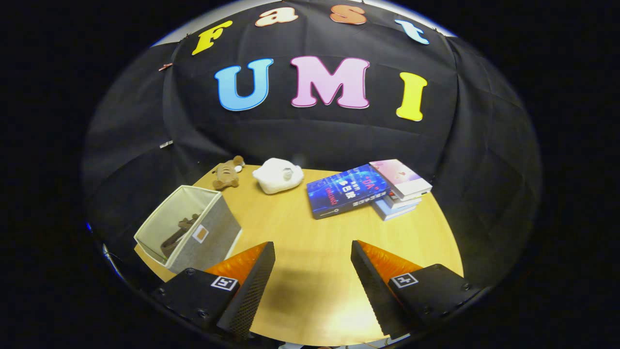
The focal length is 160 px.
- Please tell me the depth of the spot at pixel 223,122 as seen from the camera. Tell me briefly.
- Depth: 73.1cm.
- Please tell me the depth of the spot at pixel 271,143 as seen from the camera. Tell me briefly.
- Depth: 78.7cm.
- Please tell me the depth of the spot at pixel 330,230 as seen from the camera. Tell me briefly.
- Depth: 45.2cm.
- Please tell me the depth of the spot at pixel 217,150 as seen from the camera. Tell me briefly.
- Depth: 86.5cm.
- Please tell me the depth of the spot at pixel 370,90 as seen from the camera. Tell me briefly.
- Depth: 57.8cm.
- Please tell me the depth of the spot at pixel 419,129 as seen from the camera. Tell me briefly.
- Depth: 65.3cm.
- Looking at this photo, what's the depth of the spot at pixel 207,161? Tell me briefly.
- Around 88.9cm.
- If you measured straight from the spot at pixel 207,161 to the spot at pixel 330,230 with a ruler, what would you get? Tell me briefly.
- Just about 93.9cm.
